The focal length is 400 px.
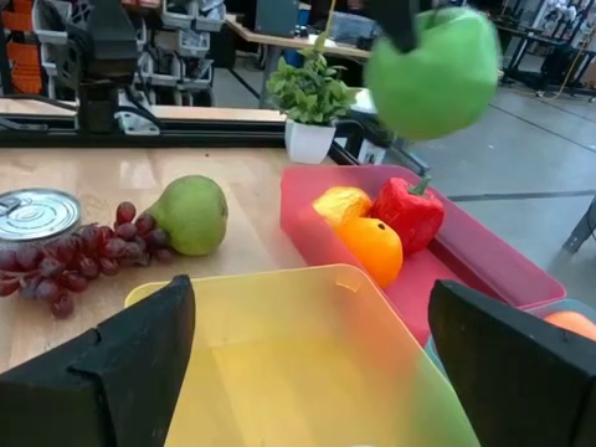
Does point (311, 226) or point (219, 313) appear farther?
point (311, 226)

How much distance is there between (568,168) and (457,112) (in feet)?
12.98

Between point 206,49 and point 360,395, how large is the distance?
2.06m

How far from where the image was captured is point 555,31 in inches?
205.37

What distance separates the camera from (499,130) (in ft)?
13.50

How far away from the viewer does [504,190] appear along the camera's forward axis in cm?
286.1

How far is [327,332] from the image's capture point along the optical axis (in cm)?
35.6

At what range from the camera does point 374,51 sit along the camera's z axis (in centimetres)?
25.1

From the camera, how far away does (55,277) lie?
29.7 centimetres

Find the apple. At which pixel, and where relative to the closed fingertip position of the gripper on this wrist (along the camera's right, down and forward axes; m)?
(433, 71), offset (0.075, -0.107, 0.127)

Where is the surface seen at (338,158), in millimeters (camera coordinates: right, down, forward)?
(66, -109, 676)

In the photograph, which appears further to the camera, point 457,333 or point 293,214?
point 293,214

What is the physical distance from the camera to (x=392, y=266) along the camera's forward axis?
15.56 inches

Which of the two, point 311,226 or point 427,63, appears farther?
point 311,226

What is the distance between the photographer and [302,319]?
35.0 cm

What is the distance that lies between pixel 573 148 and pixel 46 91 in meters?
4.47

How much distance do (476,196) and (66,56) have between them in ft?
8.60

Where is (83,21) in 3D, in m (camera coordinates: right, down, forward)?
(-0.261, -0.246, 0.469)
